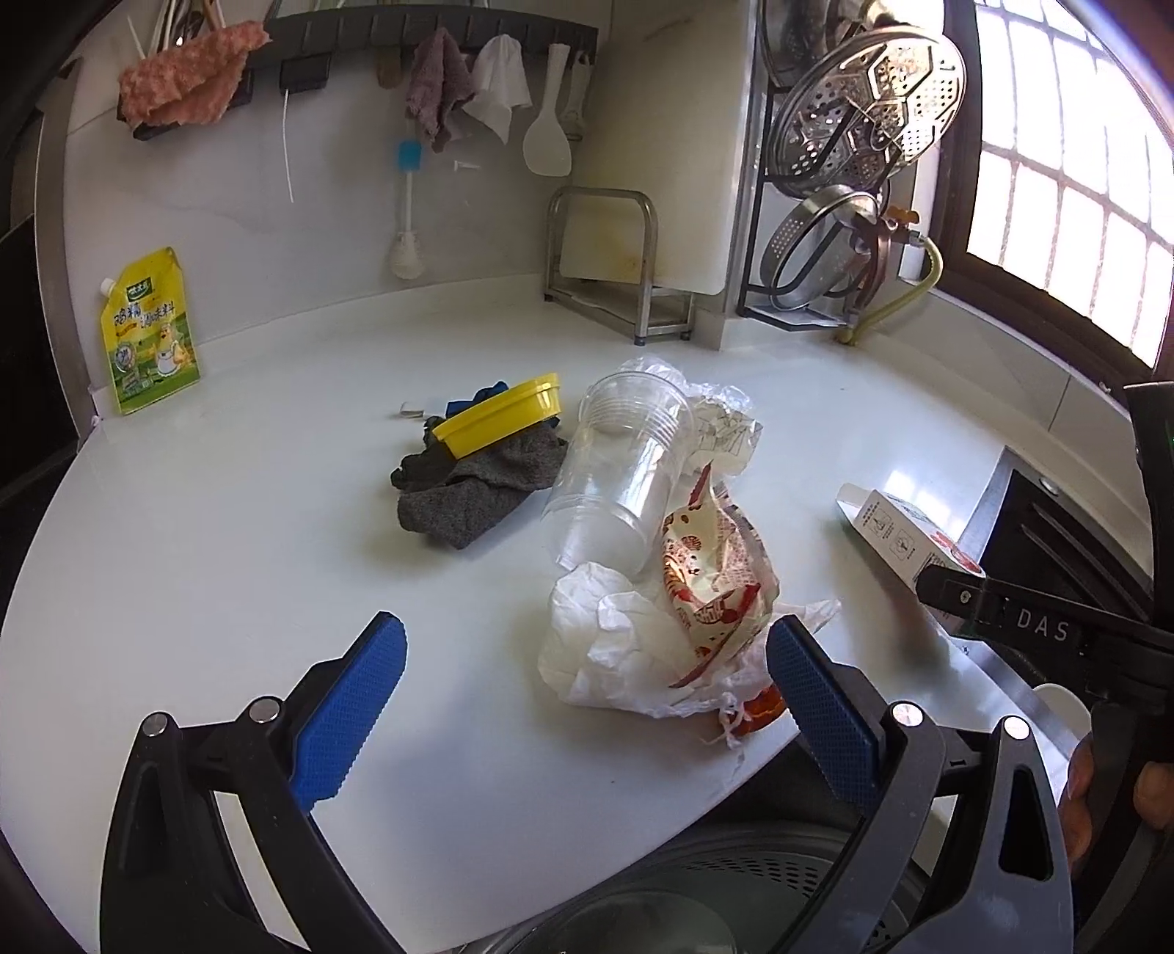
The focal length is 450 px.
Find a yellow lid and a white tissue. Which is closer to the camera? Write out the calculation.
Yellow lid: at (527, 402), depth ≈ 20.7 cm
White tissue: at (613, 650), depth ≈ 15.0 cm
Comparison: 15.0 < 20.7
Closer to the camera: white tissue
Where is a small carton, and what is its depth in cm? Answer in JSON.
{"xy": [894, 528], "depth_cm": 19.8}
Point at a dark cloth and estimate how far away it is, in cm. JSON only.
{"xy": [486, 485], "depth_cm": 20.7}
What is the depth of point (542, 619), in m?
0.19
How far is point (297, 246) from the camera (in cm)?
39.0
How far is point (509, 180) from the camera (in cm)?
47.9
